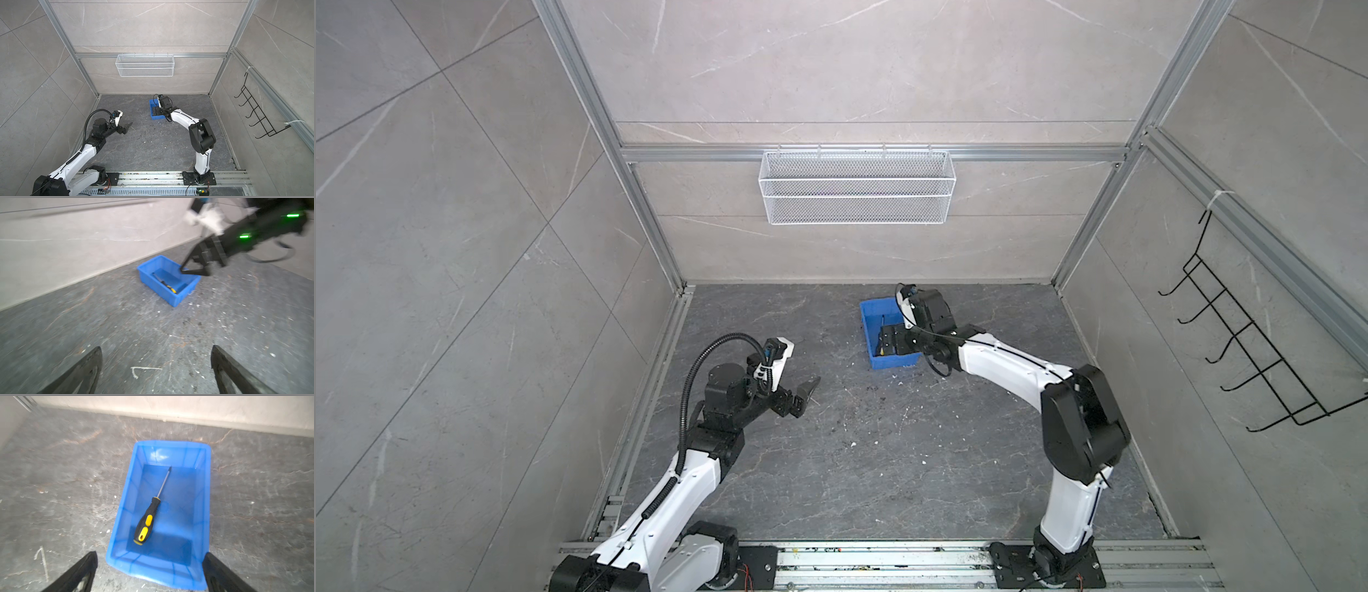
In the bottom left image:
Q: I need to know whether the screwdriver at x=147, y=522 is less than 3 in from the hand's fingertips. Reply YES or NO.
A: NO
